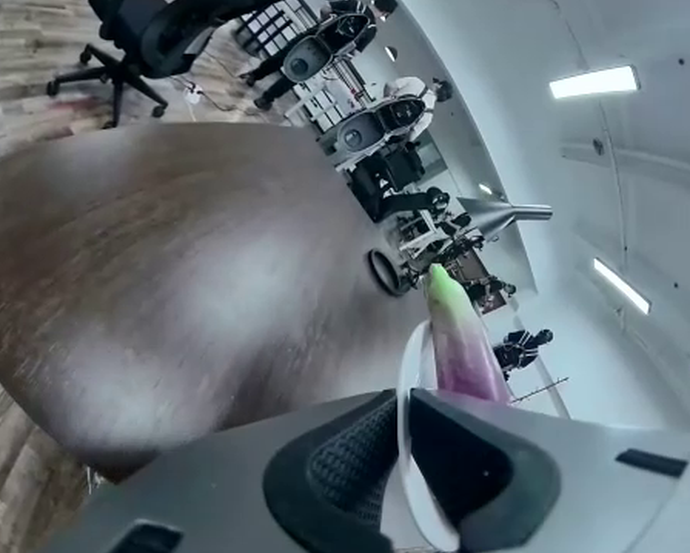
The spot at 587,407 — depth? I need it in cm. Roughly is fine. Spell it out.
Two hundred sixteen centimetres.
Checking: how far is the spot at 487,219 from the spot at 525,401? I need it in cm. Roughly is fine. Spell it out.
Four hundred forty-one centimetres.
Find the depth of the spot at 241,188. I need it in cm. Roughly is fine. Spell it out.
Thirty-three centimetres.
Is the spot at 501,165 more distant from the camera than 600 centimetres?
No.
Which is closer to where the photo was taken from, the spot at 592,390 or the spot at 487,219?
The spot at 487,219.
How far away does the spot at 525,401 sit from the point where this was shot? I need it in cm. Roughly is fine. Spell it out.
Three hundred centimetres.
the depth at the spot at 468,150? I need it in cm. Roughly is fine. Spell it out.
Three hundred eighty-six centimetres.
